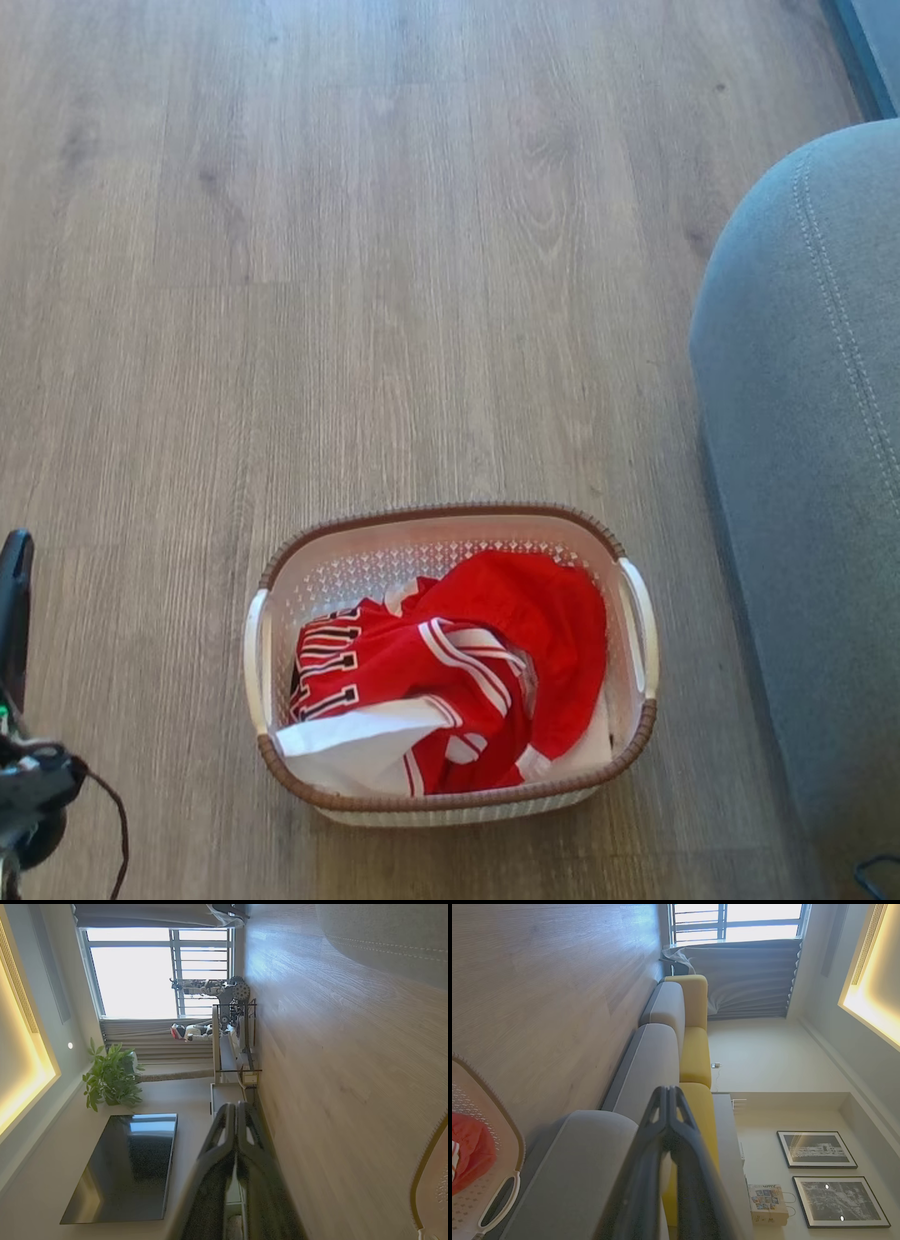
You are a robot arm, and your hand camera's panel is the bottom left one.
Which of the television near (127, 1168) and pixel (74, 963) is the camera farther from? pixel (74, 963)
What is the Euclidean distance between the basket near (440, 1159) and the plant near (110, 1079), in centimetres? 349 centimetres
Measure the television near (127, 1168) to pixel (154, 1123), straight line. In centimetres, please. 58 centimetres
